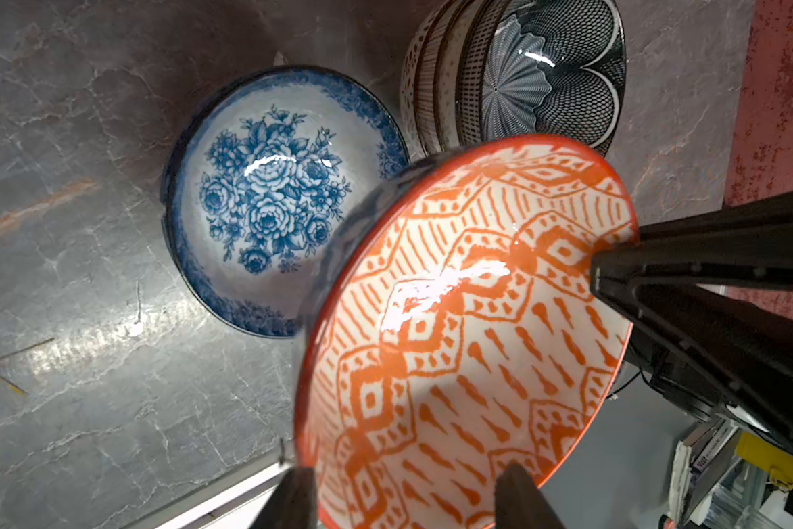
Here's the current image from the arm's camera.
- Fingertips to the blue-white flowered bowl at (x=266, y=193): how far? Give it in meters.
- I estimate 0.180 meters.
